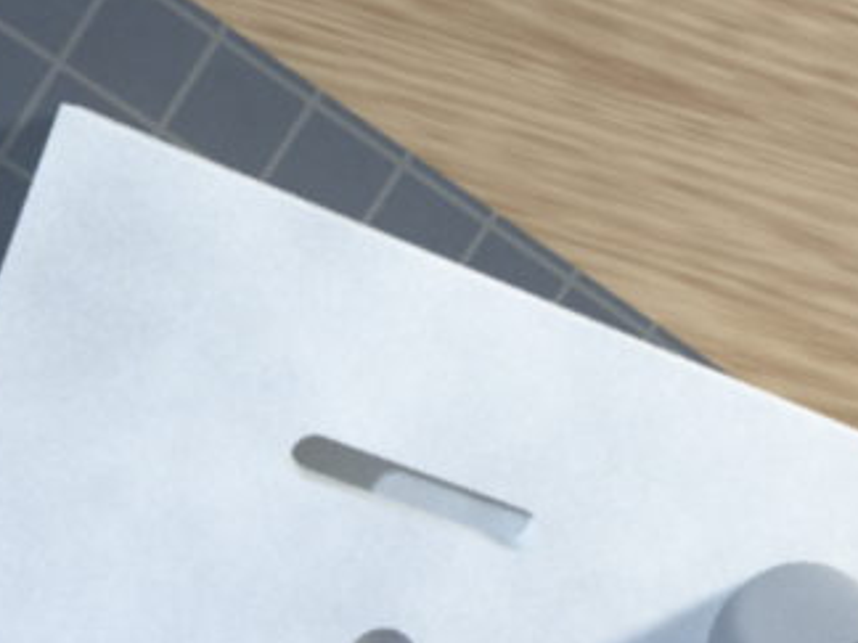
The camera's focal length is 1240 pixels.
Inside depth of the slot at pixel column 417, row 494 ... 8mm
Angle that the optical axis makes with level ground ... 80°
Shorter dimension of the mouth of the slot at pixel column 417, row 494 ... 8mm
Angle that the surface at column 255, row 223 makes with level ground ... 0°
